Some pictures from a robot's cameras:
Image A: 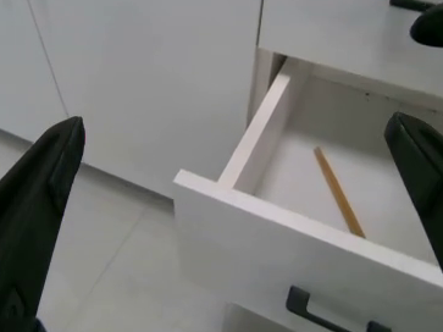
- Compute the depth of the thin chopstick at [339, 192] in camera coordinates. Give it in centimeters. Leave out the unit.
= 57.6
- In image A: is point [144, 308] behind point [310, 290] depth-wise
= Yes
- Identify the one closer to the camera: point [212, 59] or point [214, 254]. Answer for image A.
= point [214, 254]
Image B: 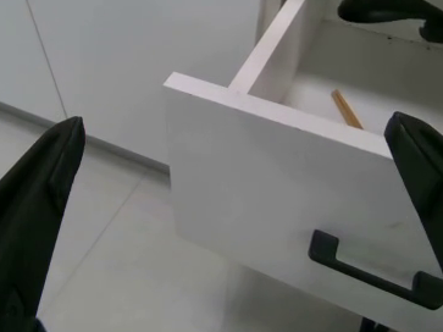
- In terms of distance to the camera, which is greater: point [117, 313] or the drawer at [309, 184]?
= point [117, 313]
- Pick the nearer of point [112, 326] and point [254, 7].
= point [254, 7]
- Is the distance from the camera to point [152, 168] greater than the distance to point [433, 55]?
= Yes
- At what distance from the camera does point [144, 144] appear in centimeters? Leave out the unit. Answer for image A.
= 74.3
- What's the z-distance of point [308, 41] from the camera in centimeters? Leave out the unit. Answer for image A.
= 47.6
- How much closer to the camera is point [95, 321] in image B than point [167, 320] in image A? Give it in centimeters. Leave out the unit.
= 11.4
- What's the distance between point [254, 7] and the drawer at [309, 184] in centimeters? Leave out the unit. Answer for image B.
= 26.5
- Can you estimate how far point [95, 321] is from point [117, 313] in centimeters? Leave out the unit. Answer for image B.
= 3.8
